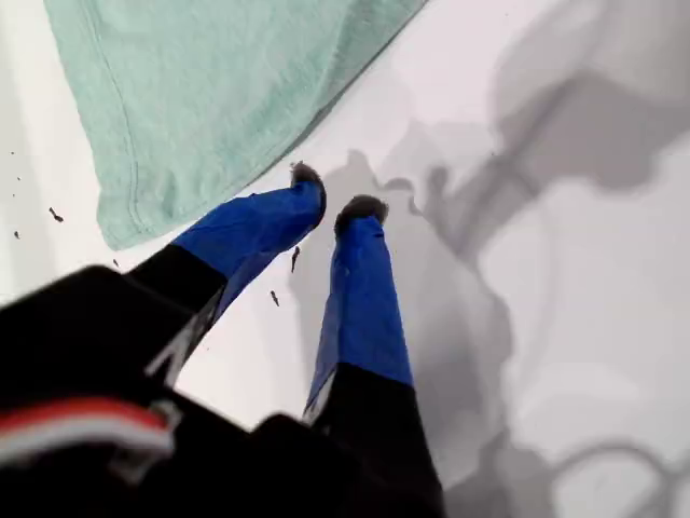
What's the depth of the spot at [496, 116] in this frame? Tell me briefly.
About 17.0 centimeters.
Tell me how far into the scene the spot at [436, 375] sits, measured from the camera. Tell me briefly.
Somewhere near 20.0 centimeters.
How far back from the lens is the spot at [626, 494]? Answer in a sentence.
I'd say 17.5 centimeters.
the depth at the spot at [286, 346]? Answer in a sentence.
It's about 24.1 centimeters away.
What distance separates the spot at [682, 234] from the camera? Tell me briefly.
15.3 centimeters.
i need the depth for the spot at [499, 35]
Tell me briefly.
16.5 centimeters, roughly.
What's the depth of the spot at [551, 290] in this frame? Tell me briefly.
Approximately 17.3 centimeters.
